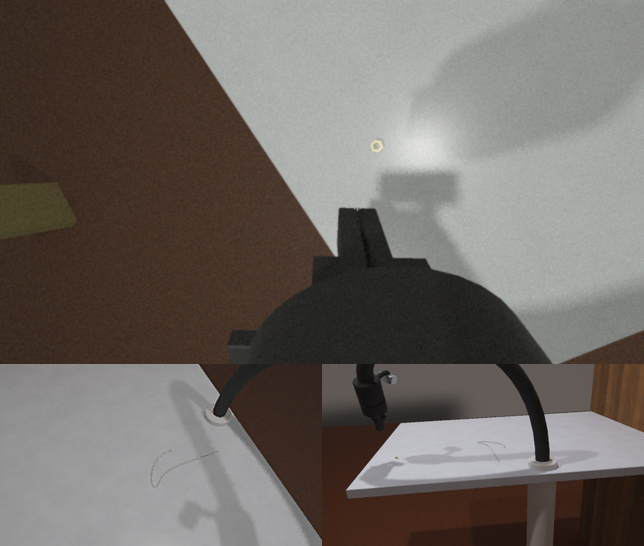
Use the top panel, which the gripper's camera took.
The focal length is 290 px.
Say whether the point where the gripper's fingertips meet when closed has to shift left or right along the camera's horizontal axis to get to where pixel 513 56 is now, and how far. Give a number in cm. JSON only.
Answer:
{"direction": "right", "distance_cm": 13.0}

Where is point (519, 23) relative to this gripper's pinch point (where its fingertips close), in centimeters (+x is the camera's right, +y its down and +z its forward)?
(13.4, -14.4, 7.5)

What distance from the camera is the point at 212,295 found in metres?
1.381

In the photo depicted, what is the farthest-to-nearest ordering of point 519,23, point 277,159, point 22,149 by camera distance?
point 22,149 → point 277,159 → point 519,23

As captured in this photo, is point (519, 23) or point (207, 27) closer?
point (519, 23)

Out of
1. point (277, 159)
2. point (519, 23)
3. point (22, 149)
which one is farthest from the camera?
point (22, 149)

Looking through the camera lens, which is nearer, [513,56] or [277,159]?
[513,56]

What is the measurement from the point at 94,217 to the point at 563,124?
1.998 m

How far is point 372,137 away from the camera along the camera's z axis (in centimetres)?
26.2

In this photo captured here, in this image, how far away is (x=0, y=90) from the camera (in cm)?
179.1

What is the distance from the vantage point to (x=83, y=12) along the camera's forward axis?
1.537 metres

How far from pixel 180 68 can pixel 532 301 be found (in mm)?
1539

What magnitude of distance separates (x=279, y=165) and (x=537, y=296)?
24.5 cm

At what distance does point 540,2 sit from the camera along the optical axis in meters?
0.218

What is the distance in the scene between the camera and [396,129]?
10.05 inches

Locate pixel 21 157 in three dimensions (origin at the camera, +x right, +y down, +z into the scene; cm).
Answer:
(-181.2, -14.9, 176.4)

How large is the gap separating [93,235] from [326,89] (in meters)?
1.875

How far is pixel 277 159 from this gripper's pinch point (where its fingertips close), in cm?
16.4

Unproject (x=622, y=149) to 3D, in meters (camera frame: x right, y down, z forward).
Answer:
(0.214, -0.023, 0.208)

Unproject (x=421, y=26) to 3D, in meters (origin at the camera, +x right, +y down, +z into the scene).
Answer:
(0.083, -0.130, 0.244)

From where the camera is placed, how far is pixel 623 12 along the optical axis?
0.204 metres

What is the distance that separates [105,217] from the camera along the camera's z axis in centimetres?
157.1

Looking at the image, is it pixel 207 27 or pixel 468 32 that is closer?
pixel 468 32

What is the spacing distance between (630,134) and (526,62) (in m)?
0.086

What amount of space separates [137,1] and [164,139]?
686mm

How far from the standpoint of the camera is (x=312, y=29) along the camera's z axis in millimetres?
274
